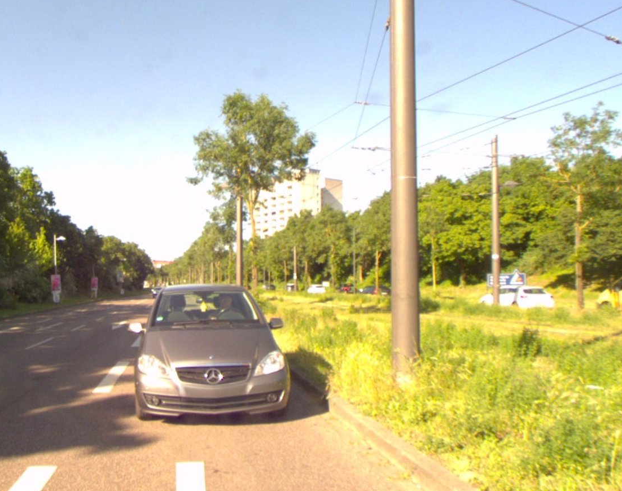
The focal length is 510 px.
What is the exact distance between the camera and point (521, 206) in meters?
54.7

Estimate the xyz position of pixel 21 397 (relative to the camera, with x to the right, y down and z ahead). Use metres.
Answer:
(-4.55, 2.38, 7.06)

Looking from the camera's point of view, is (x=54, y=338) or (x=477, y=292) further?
(x=477, y=292)

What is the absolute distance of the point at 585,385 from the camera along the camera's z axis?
7.47m

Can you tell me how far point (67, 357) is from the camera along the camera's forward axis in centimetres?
1139

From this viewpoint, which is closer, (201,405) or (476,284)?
(201,405)

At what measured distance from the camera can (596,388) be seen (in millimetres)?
6986

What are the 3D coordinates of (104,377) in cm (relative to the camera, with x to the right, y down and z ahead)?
(-384, 244, 873)

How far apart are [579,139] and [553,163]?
1.28m

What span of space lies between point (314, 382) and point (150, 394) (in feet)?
10.8

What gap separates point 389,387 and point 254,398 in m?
1.92

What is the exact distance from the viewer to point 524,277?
44.5 meters

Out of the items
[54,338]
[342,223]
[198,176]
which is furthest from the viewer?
[342,223]

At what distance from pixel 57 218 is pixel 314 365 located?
172 ft

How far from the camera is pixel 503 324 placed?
64.8ft

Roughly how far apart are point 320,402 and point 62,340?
11696 mm

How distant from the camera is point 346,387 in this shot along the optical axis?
6.53 m

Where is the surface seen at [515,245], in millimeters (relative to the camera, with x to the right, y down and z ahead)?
(20047, 378, 63676)

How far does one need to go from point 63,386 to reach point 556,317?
16.6 metres

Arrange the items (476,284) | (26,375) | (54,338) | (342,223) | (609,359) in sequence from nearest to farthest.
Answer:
1. (26,375)
2. (609,359)
3. (54,338)
4. (342,223)
5. (476,284)

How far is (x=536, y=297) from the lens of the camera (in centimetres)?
2848

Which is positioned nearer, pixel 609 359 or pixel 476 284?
pixel 609 359

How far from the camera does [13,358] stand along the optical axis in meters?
11.0
